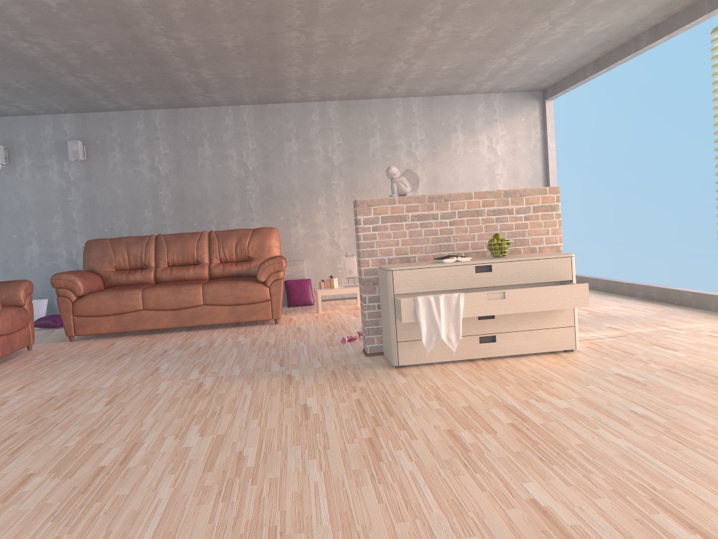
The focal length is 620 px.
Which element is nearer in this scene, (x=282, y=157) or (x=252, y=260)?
(x=252, y=260)

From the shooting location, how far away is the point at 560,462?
2148 mm

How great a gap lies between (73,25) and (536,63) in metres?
4.45

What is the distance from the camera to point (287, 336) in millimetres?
5267

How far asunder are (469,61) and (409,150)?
1.74m

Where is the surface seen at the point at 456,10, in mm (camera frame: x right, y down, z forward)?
(740, -1975, 4740)

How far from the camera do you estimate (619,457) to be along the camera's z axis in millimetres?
2161

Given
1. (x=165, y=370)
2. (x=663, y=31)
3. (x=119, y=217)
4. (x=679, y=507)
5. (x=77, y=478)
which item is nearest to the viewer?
(x=679, y=507)

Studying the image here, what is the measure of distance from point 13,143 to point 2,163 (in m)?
0.29

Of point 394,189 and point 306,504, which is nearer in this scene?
point 306,504

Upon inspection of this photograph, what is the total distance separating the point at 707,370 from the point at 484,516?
2.05m

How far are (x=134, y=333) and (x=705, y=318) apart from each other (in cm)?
506

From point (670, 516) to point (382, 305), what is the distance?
2.46 metres

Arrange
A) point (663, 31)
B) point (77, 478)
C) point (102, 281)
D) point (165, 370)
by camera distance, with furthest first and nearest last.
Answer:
point (102, 281)
point (663, 31)
point (165, 370)
point (77, 478)

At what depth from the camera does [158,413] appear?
3148mm

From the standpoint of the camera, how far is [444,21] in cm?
498

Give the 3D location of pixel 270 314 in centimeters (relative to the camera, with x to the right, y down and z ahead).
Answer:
(-86, 44, 601)

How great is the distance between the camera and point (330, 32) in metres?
5.06

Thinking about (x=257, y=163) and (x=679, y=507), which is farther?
(x=257, y=163)

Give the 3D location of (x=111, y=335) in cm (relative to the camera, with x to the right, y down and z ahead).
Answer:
(-241, 65, 606)

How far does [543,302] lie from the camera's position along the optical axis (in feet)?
11.9

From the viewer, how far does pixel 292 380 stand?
3.64m

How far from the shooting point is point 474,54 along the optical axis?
6019 millimetres
